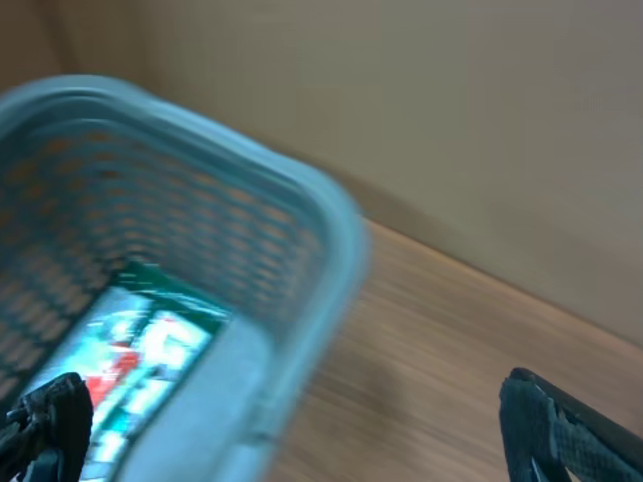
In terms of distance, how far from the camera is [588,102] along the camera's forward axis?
15.14 inches

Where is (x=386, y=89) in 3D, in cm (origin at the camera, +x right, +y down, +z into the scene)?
(6.8, -16.0, 46.2)

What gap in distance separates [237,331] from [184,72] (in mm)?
352

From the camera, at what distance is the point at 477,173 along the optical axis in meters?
0.494

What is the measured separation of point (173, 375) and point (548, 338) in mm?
473

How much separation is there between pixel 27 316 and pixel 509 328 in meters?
0.562

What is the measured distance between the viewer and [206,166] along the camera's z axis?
1.086 feet

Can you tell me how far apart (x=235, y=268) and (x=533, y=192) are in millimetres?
329

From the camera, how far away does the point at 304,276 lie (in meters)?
0.356

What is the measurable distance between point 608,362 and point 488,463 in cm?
22.3

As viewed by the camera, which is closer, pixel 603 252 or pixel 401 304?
pixel 603 252

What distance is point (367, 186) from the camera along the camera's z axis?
23.32 inches

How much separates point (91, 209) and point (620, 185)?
1.685 ft

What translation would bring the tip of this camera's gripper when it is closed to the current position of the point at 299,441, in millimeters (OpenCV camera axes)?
(-19, 187, 382)

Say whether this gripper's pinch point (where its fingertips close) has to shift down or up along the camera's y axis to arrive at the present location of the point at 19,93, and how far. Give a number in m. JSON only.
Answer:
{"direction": "up", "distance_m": 0.137}

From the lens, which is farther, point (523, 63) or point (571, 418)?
point (523, 63)

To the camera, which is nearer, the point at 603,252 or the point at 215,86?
the point at 603,252

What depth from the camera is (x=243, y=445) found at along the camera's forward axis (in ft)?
0.719

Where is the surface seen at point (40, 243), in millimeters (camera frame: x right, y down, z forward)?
(-256, 2, 381)

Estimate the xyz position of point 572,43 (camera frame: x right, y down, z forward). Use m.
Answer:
(0.199, -0.157, 0.354)

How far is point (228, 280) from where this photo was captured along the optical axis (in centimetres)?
45.5

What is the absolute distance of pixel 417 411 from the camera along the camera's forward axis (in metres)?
0.511

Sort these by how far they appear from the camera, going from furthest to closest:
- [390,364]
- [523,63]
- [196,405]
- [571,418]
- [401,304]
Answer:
[401,304], [390,364], [196,405], [523,63], [571,418]

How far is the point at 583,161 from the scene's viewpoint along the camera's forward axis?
0.428m

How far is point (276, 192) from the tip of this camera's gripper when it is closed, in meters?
0.237

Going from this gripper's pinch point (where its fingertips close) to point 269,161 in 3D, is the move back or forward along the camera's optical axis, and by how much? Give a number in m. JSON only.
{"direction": "forward", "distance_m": 0.216}

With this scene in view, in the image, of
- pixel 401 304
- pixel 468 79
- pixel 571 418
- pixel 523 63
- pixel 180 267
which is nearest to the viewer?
pixel 571 418
